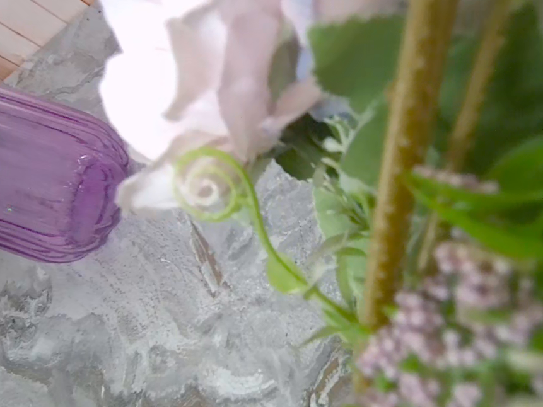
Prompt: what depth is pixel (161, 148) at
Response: 81 mm

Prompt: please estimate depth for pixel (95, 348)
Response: 298 mm

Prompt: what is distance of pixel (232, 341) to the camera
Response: 217 mm

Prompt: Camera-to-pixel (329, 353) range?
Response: 178 mm

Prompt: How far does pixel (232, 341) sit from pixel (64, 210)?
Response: 149 mm

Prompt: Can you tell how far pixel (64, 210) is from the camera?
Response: 294 mm

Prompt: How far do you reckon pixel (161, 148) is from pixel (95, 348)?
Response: 259 mm

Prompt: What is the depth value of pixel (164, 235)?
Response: 282 mm

